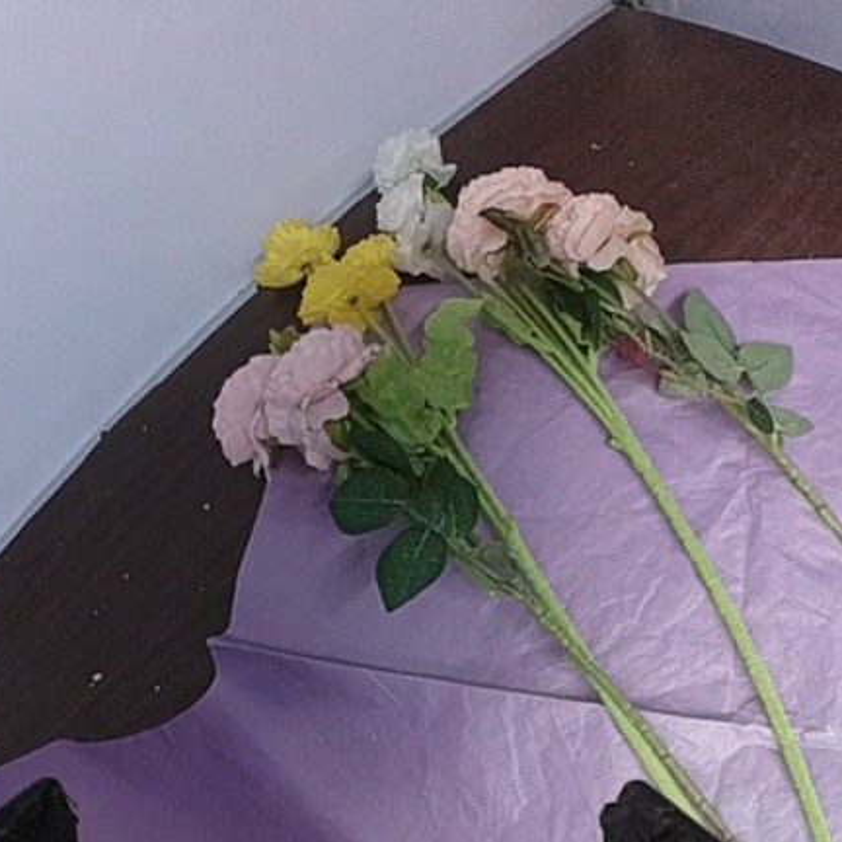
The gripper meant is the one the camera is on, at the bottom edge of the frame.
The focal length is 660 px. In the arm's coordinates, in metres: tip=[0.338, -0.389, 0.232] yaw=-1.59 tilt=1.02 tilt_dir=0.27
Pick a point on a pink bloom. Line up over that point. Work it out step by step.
Pink bloom: pixel (521, 190)
Spot straight below the gripper: (540, 822)
Error right in the image ≈ 0.050 m, after correcting for the viewing angle (in raw pixels, the point is left of the landing spot)
Error up in the image ≈ 0.302 m
Image right, in the arm's axes = (cos(yaw), sin(yaw)) = (cos(-1.59), sin(-1.59)) = (-0.019, -1.000)
Image up, in the arm's axes = (-sin(yaw), cos(yaw)) = (1.000, -0.019)
Move = error right × image right + error up × image up = 0.050 × (-0.019, -1.000) + 0.302 × (1.000, -0.019) = (0.301, -0.056) m
Target = tip + move = (0.338, -0.389) + (0.301, -0.056) = (0.639, -0.445) m
Distance to move = √(0.301² + (-0.056)²) = 0.306 m
Lined up to begin with (within 0.02 m)? 0.306 ≥ 0.02, so no
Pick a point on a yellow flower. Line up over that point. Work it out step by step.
Yellow flower: pixel (297, 248)
Spot straight below the gripper: (540, 822)
Error right in the image ≈ -0.113 m
Error up in the image ≈ 0.380 m
Image right, in the arm's axes = (cos(yaw), sin(yaw)) = (cos(-1.59), sin(-1.59)) = (-0.019, -1.000)
Image up, in the arm's axes = (-sin(yaw), cos(yaw)) = (1.000, -0.019)
Move = error right × image right + error up × image up = -0.113 × (-0.019, -1.000) + 0.380 × (1.000, -0.019) = (0.382, 0.106) m
Target = tip + move = (0.338, -0.389) + (0.382, 0.106) = (0.720, -0.283) m
Distance to move = √(0.382² + 0.106²) = 0.396 m
Lined up to begin with (within 0.02 m)? 0.396 ≥ 0.02, so no
